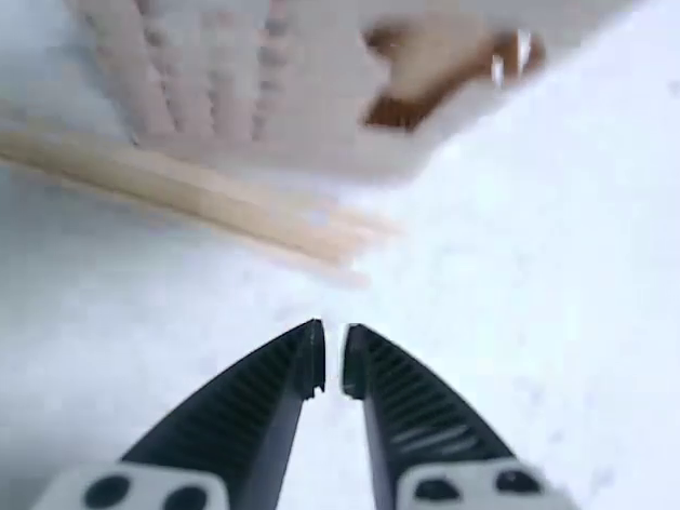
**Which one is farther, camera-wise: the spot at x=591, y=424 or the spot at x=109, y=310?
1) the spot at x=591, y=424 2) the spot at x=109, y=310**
1

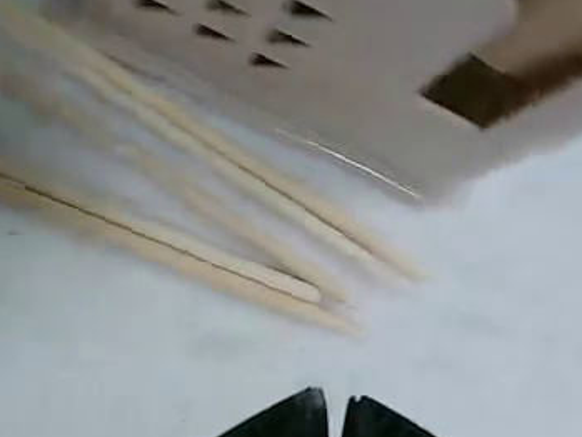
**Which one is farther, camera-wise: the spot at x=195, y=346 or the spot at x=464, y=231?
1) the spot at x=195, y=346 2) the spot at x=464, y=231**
2

